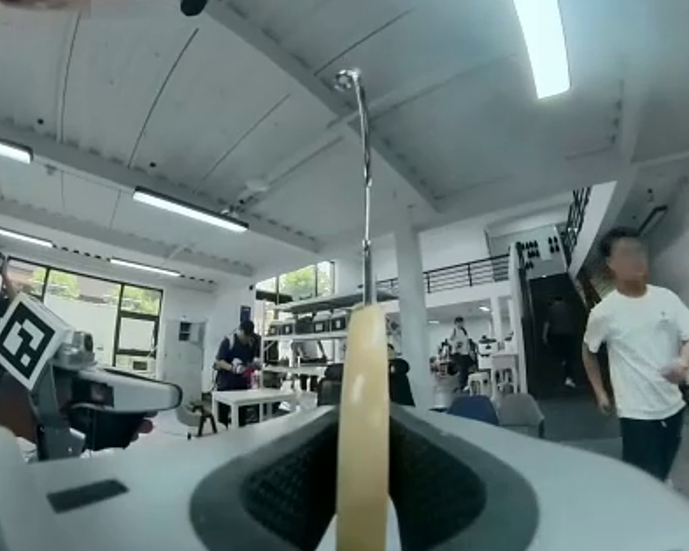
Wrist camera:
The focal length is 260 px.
The camera's distance to the spot at pixel [321, 195] comes out to 2.84 m.
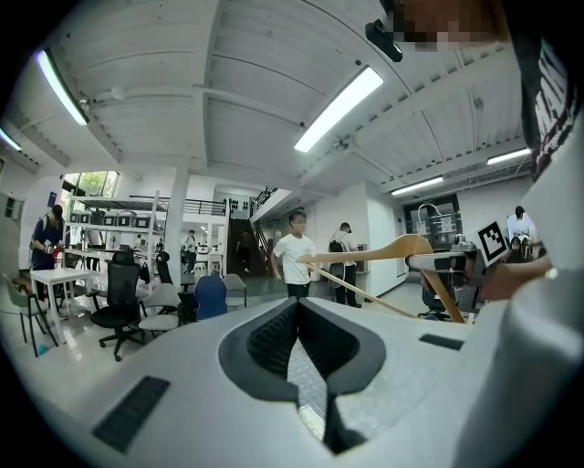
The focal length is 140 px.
The camera's distance to the spot at pixel [361, 207] comes out to 2.96 m.
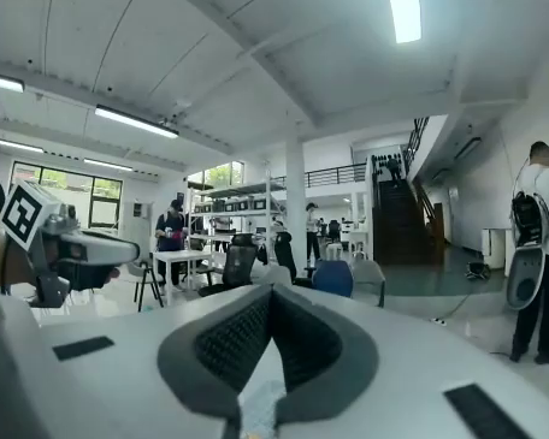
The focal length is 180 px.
The camera's distance to the spot at pixel [295, 271] comes out to 2.48 m.
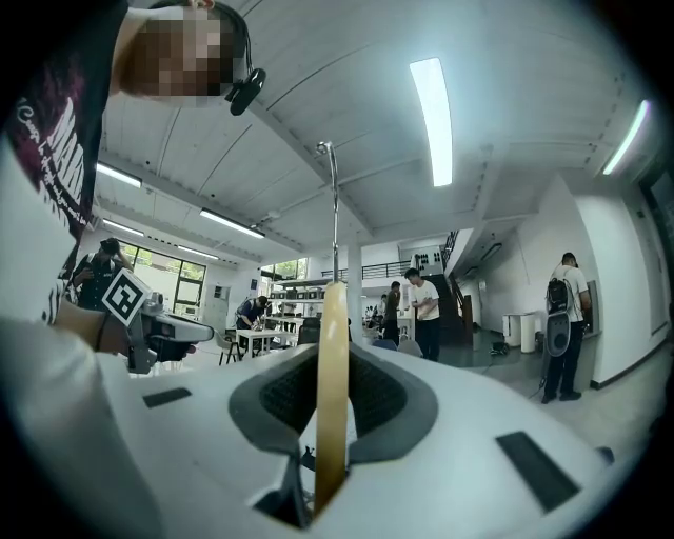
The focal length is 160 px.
The camera's distance to the spot at pixel [420, 134] comes out to 1.18 m.
